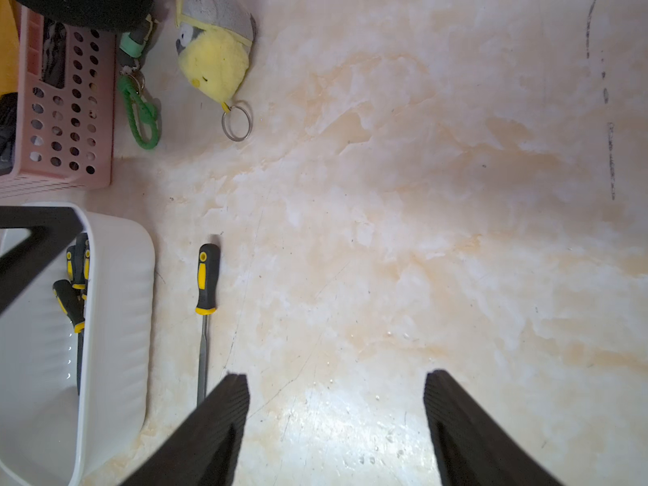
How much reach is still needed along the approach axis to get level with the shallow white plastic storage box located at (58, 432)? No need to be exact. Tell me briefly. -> Approximately 4 inches.
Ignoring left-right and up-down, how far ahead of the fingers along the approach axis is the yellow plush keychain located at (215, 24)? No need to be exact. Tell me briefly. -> 8 inches forward.
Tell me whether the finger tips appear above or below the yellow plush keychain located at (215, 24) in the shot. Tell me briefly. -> In the shot, the finger tips are below the yellow plush keychain located at (215, 24).
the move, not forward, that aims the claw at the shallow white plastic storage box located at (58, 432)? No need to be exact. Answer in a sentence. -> Move 12 inches left and 9 inches down to align with the shallow white plastic storage box located at (58, 432).
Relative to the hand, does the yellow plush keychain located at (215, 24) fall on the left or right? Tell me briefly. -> Should be left.
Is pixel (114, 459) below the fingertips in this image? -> Yes.
